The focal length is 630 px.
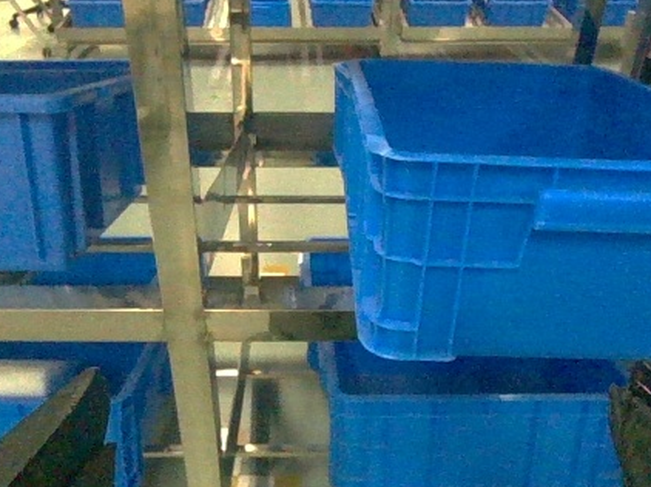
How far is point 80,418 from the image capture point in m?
0.09

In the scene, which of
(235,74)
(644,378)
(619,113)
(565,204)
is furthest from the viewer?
(235,74)

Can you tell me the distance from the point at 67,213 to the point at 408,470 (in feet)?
1.85

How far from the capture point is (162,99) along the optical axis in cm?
47.0

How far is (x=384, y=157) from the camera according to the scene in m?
0.40

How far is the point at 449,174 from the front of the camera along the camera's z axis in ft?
1.31

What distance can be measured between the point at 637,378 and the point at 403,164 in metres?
0.31

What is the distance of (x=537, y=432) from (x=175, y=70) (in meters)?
0.67

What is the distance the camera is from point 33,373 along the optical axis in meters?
0.83

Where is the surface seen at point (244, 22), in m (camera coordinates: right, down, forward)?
(-0.148, -0.402, 1.131)

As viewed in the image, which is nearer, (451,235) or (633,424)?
(633,424)

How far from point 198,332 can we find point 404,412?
0.36 metres

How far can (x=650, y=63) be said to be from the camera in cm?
112.7

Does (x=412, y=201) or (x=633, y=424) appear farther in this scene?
(x=412, y=201)

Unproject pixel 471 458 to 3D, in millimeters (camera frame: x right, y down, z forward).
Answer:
(196, 292, 859)

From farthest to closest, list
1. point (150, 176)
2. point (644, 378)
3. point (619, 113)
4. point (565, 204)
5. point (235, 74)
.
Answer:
1. point (235, 74)
2. point (619, 113)
3. point (150, 176)
4. point (565, 204)
5. point (644, 378)

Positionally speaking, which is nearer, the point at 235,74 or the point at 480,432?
the point at 480,432

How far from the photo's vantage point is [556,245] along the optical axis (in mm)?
424

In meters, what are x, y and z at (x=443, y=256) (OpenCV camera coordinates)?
(0.079, 0.009, 0.427)

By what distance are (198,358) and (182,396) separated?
0.06 meters

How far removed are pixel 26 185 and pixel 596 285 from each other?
48.3cm

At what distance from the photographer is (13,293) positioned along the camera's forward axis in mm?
581

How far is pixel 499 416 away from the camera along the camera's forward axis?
83.0cm
